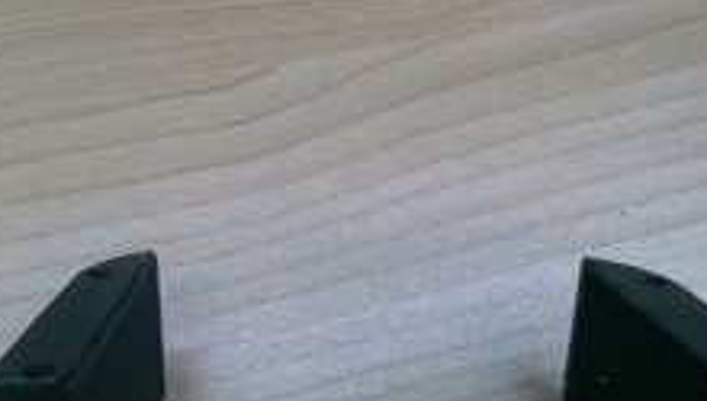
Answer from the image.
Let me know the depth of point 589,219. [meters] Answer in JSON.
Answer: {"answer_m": 0.130}
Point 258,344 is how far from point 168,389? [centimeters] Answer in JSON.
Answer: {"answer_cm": 1.6}
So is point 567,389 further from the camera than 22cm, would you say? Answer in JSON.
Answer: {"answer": false}
